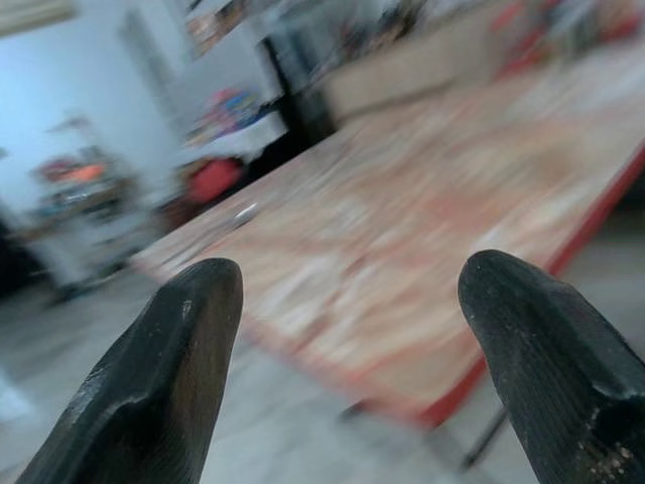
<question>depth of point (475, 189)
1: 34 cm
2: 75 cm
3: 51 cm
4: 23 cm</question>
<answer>3</answer>
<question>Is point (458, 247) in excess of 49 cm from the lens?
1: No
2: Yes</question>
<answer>1</answer>
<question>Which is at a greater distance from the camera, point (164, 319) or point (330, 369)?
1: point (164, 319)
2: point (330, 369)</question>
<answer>2</answer>
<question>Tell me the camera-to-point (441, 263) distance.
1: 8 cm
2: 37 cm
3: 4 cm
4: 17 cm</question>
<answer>2</answer>
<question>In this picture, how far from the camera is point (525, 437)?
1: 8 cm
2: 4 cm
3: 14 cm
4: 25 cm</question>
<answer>1</answer>
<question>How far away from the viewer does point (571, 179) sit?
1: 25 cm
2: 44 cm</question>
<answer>2</answer>
